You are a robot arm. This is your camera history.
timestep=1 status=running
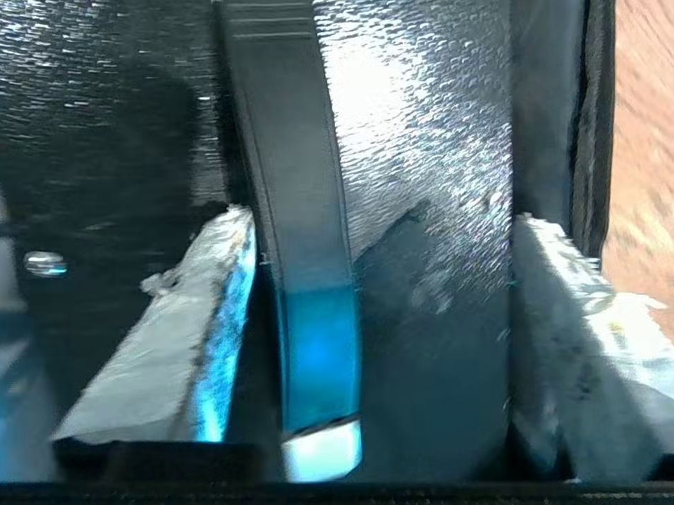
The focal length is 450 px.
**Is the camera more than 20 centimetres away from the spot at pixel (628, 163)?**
yes

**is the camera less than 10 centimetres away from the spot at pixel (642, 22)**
no

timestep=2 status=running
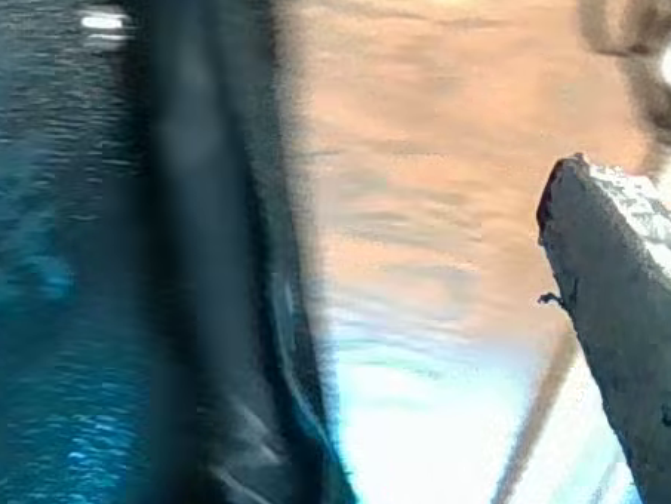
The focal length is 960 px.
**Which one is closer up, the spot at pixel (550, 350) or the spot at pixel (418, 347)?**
spot at pixel (418, 347)

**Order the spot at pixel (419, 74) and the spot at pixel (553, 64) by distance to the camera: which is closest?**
spot at pixel (419, 74)

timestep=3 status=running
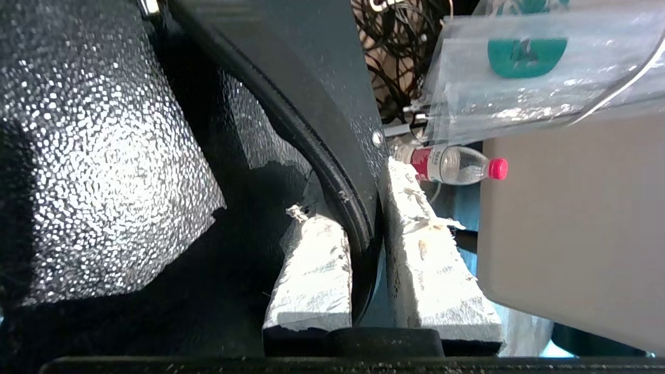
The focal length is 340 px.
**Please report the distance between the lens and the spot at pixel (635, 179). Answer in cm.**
47.7

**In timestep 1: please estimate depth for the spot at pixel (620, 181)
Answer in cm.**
32.5

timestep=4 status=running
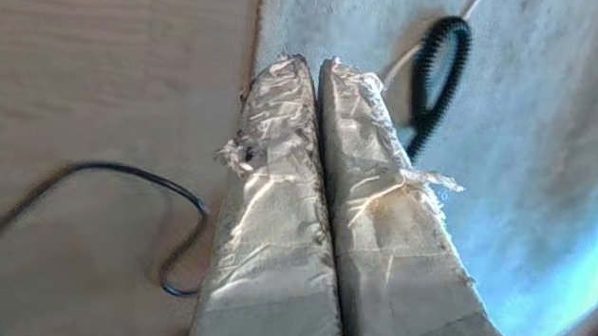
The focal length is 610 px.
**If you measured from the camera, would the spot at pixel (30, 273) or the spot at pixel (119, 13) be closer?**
spot at pixel (119, 13)

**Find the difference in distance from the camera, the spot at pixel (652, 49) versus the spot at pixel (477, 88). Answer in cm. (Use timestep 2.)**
11.8

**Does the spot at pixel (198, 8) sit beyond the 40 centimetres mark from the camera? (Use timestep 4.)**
yes

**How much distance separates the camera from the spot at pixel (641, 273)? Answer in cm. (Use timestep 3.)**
47.5

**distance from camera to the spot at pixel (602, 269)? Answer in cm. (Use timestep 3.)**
51.0

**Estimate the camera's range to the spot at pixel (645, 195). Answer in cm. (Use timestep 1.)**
33.5

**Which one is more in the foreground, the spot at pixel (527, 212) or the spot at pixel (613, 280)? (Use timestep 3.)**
spot at pixel (613, 280)

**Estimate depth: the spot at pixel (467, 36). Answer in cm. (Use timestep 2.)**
44.7

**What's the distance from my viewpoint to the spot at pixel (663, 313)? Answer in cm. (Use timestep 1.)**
37.1

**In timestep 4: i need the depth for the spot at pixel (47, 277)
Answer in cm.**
69.9

